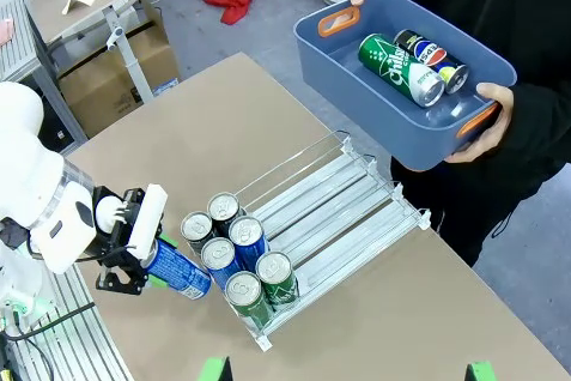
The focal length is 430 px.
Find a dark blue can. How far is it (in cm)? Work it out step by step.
Pixel: (247, 233)
Edge pixels: (235, 248), (265, 236)
Size in the image = √((265 − 235)² + (248 − 236)²) = 32 px
True size ≈ 4.8 cm
Depth = focal length × true size / size in the image = 430 × 4.8 / 32 = 64.5 cm
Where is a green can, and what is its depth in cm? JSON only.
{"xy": [382, 56], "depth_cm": 58.0}
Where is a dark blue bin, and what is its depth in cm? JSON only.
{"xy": [419, 137], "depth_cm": 50.7}
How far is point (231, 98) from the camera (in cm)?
94.9
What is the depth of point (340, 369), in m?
0.68
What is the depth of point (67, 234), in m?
0.37
